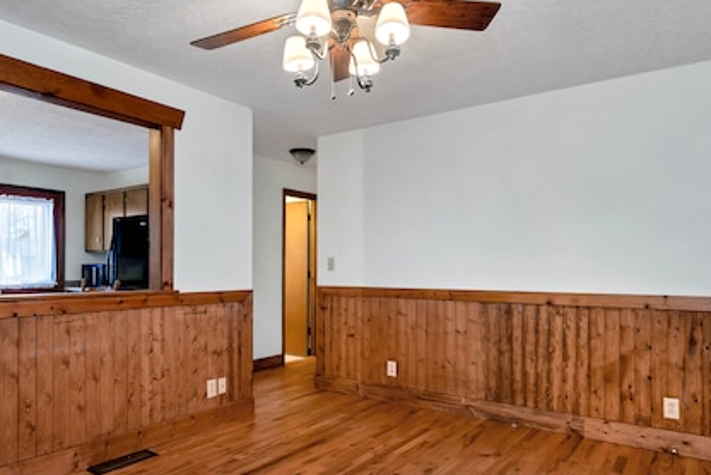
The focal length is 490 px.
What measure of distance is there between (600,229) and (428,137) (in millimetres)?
1609

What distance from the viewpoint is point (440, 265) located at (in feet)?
14.1

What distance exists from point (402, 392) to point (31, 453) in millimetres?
2843

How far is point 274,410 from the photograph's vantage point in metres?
4.04

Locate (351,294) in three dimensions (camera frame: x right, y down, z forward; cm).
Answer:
(-5, 57, 477)

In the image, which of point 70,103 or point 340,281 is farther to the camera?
point 340,281

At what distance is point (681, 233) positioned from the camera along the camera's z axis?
3355 mm

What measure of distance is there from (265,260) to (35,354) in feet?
10.6

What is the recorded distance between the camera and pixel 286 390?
472 cm

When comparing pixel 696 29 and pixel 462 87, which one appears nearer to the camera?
pixel 696 29

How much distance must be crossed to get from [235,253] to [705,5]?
3.33m

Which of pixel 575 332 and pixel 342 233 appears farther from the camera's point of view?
pixel 342 233

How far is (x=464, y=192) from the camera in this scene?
13.8ft

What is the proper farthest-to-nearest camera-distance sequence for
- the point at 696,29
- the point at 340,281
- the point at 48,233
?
the point at 48,233
the point at 340,281
the point at 696,29

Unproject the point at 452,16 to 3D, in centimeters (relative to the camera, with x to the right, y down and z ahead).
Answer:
(39, -91, 207)

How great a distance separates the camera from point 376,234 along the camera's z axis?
4672 mm

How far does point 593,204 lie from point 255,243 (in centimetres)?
355

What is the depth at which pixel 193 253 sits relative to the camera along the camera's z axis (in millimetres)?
3612

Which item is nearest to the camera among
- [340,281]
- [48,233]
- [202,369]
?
[202,369]

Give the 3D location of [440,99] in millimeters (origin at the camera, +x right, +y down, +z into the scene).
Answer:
(663, -1091, 3992)

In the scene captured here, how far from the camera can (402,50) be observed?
10.0 feet

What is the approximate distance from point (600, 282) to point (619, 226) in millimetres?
419

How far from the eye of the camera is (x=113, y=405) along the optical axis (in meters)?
3.04
